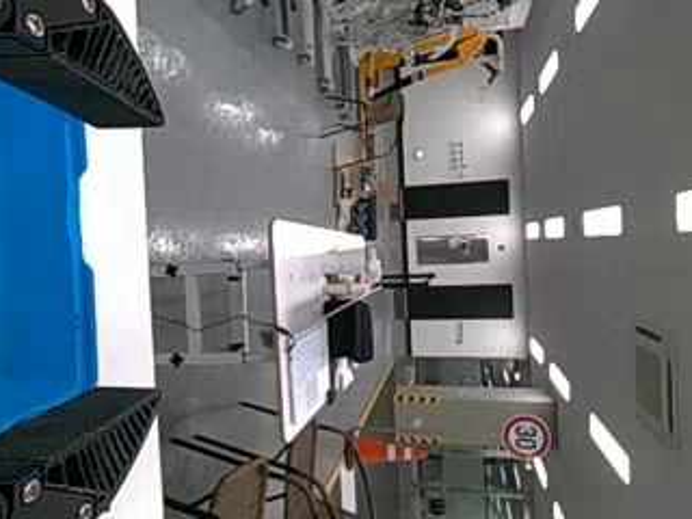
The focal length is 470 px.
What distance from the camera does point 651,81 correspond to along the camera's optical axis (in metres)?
3.726

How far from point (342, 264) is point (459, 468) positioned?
8.580 meters

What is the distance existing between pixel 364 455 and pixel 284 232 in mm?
4093

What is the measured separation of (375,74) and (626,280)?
4.051 m

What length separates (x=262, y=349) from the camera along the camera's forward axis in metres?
2.792

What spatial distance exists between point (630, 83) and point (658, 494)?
3.519m

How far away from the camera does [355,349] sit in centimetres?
157.8

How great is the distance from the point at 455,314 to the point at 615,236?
4019 millimetres

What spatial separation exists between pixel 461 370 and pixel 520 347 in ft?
3.580

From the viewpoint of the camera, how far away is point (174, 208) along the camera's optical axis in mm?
2036

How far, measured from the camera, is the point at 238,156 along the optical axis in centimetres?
267.7

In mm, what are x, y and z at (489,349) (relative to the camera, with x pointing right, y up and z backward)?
(2530, -1586, -8321)

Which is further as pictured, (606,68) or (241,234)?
(606,68)

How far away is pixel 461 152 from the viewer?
8377mm

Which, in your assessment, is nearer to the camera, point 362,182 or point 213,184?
point 213,184

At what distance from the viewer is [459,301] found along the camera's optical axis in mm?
8408

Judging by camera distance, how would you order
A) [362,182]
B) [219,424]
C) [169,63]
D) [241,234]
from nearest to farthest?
[169,63] → [219,424] → [241,234] → [362,182]

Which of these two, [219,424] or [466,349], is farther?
[466,349]

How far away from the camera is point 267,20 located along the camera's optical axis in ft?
10.208

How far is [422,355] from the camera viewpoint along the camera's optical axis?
856.4cm

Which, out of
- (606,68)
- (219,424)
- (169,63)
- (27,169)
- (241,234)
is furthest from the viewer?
(606,68)

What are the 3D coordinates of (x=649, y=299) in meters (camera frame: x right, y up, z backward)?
(2.527, -0.334, -3.936)

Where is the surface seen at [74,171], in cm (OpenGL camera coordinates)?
(-23.3, 7.5, -39.3)
